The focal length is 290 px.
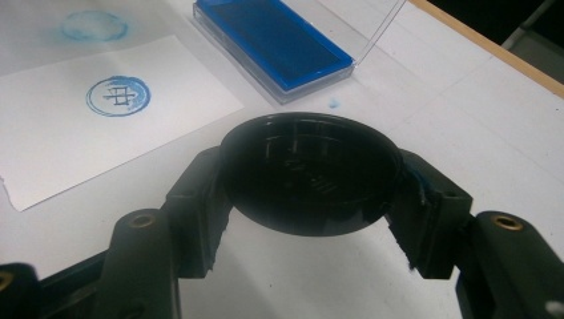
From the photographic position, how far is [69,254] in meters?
0.138

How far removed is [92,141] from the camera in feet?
0.578

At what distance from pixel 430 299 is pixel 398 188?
0.116 metres

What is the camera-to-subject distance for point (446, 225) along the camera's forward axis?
0.228ft

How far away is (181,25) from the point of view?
26.4 cm

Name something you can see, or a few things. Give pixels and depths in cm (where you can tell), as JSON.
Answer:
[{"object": "fainter blue smudge ring", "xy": [95, 25]}, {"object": "small blue fleck", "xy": [333, 103], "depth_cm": 24.5}]

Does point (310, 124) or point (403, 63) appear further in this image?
point (403, 63)

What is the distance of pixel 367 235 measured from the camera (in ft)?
0.585

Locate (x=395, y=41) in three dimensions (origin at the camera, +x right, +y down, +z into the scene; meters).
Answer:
(0.132, -0.136, 0.333)

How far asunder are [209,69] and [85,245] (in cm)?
15.5

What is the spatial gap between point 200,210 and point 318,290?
11.2 cm

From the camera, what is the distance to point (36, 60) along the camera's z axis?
20.5 centimetres

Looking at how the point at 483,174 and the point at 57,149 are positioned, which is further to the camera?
the point at 483,174

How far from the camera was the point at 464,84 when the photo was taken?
31.0cm

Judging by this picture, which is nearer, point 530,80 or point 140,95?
point 140,95

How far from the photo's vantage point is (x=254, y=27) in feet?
0.859

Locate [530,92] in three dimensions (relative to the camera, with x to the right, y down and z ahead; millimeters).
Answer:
(284, -77, 329)

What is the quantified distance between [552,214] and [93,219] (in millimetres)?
316
